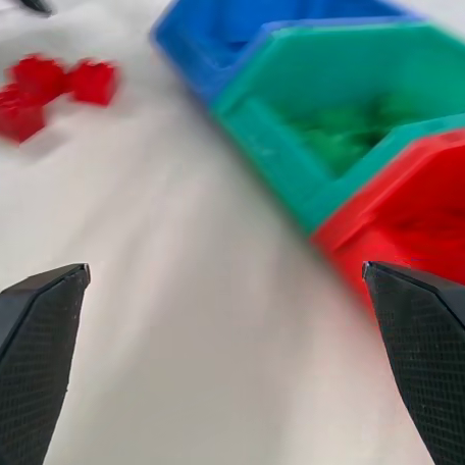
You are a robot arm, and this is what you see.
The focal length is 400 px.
<question>Suppose I rotate this shot 90° clockwise to make it portrait. Will the red block at (94, 79) sit higher or lower in the frame than the blue block at (213, 30)?
[a] higher
[b] lower</question>
<answer>a</answer>
<question>Between the claim that the blue block at (213, 30) is further left than the red block at (94, 79) and the claim that the red block at (94, 79) is further left than the blue block at (213, 30), which is mistaken, the first claim or the second claim?
[a] the first claim
[b] the second claim</question>
<answer>a</answer>
